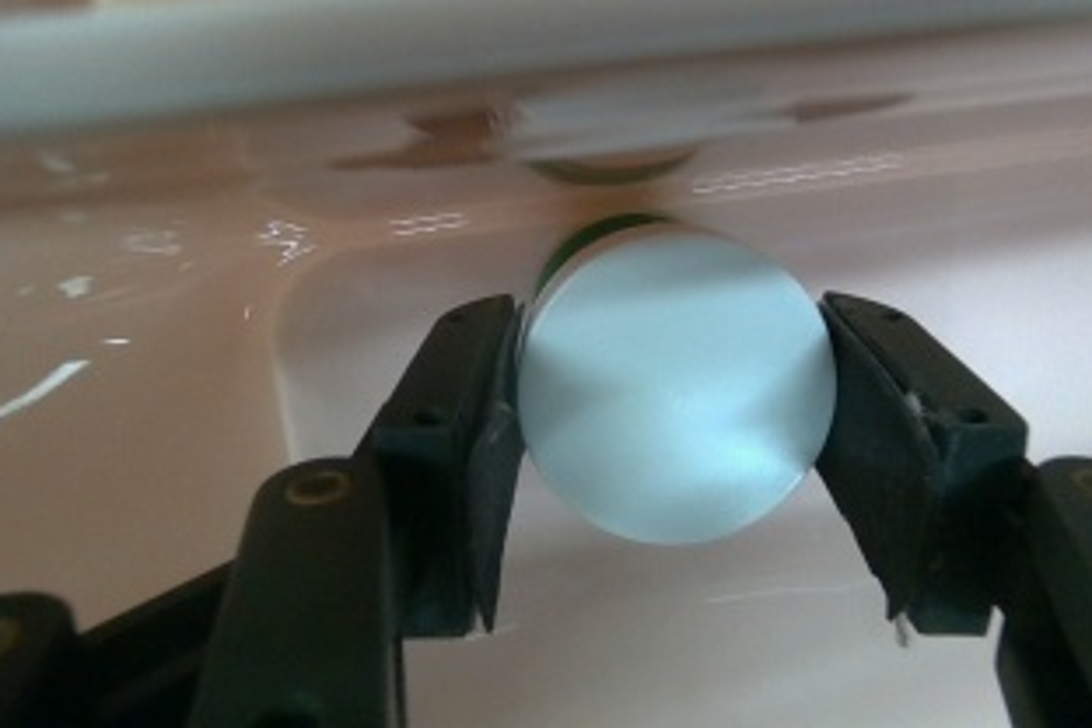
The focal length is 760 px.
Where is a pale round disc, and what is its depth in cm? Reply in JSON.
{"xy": [673, 362], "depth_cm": 9.2}
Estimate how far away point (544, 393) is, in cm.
9.3
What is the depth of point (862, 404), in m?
0.088
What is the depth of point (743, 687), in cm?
16.1
